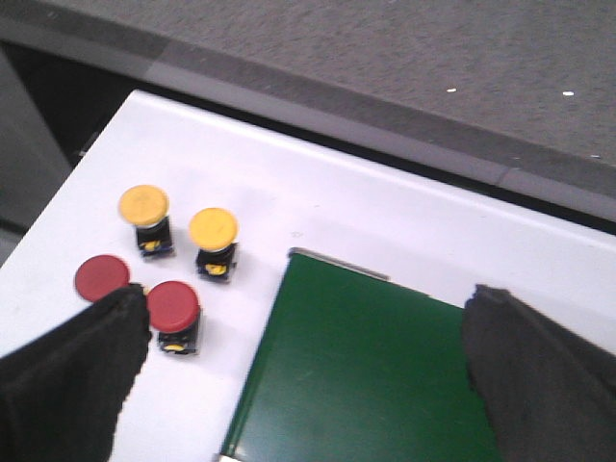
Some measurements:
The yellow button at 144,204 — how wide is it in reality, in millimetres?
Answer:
36
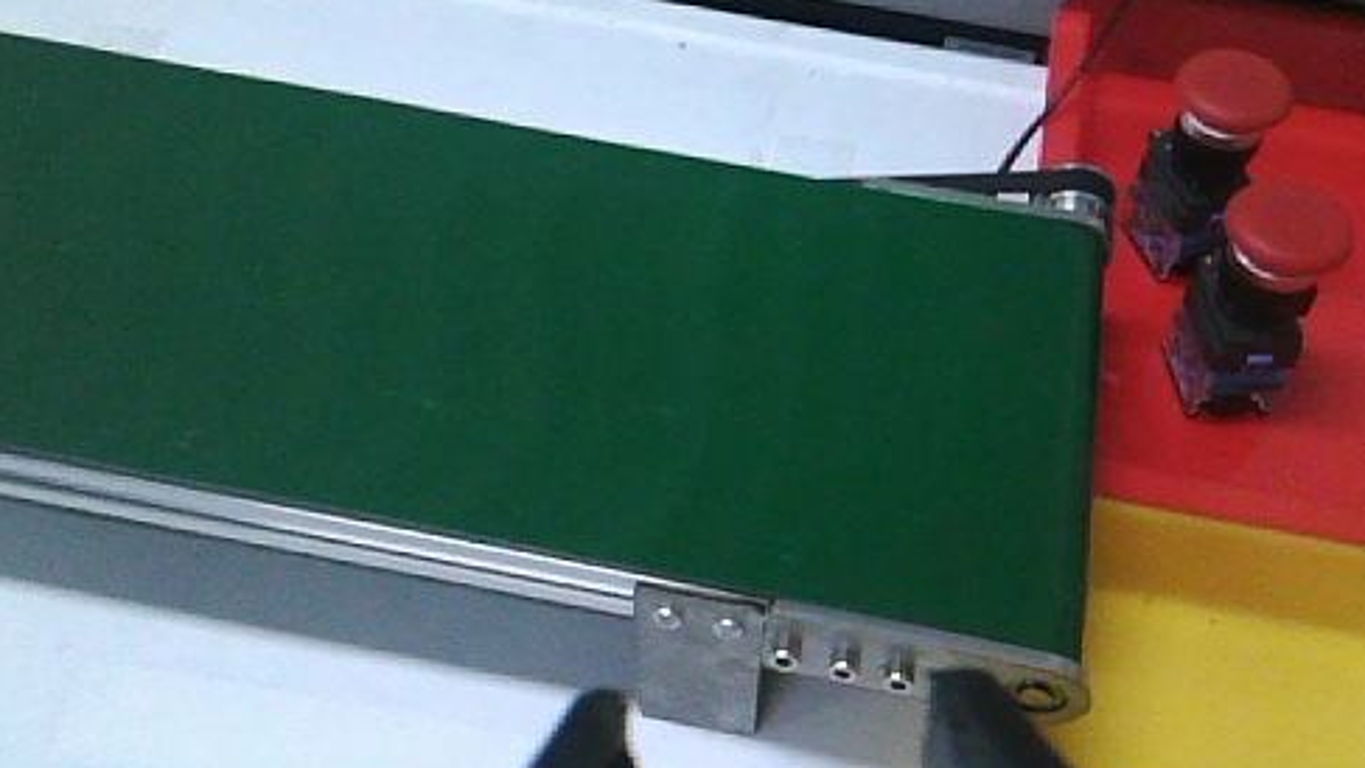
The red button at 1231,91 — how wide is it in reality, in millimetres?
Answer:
35
